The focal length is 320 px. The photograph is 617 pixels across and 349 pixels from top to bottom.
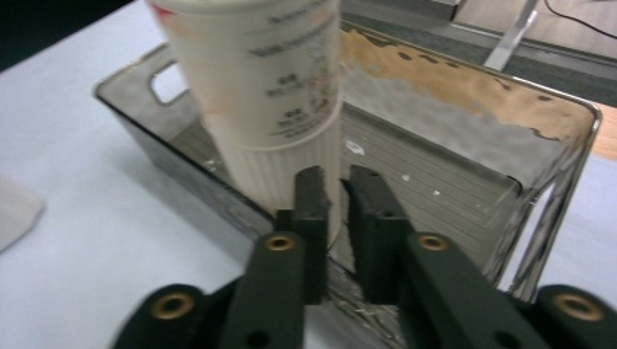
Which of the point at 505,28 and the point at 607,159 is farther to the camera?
the point at 505,28

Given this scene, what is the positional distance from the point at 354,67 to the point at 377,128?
5.3cm

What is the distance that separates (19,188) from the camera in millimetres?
231

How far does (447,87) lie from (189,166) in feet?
0.564

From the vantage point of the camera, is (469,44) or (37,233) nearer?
(37,233)

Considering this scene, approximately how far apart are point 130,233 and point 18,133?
185 millimetres

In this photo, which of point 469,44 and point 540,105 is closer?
point 540,105

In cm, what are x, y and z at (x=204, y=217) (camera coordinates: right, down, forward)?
(-7.6, 3.2, 23.2)

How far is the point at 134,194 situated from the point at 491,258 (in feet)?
0.853

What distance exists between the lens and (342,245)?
0.692 feet

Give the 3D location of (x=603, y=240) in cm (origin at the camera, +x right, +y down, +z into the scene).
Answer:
(18.7, 4.2, 19.9)

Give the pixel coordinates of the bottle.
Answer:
[269,93]

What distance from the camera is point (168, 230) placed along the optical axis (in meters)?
0.228

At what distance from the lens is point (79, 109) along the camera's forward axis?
31.5 centimetres

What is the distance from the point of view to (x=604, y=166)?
22.9 centimetres

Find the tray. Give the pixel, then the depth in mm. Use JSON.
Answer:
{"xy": [464, 93], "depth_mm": 208}

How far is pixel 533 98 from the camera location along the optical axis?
7.22 inches

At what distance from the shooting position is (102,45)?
38.1 cm

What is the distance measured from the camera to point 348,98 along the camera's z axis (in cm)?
28.3
